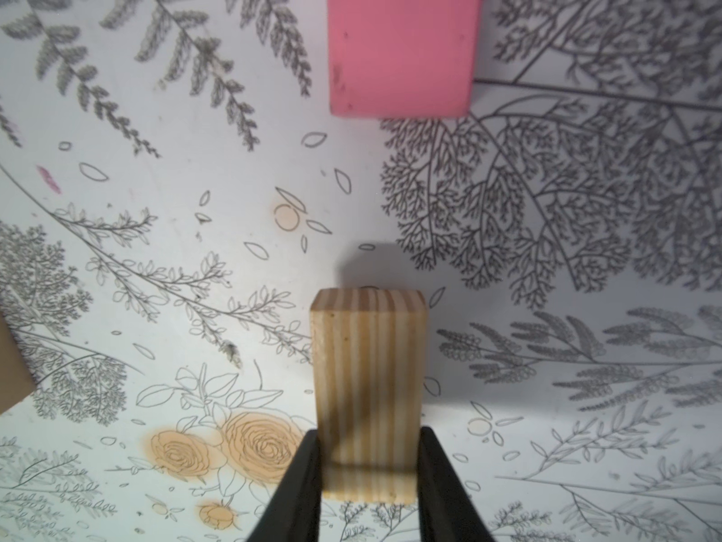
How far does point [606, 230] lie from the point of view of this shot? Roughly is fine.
roughly 81 millimetres

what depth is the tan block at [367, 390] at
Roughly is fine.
roughly 80 millimetres

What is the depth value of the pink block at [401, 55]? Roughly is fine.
roughly 60 millimetres

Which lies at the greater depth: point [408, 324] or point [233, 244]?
point [233, 244]

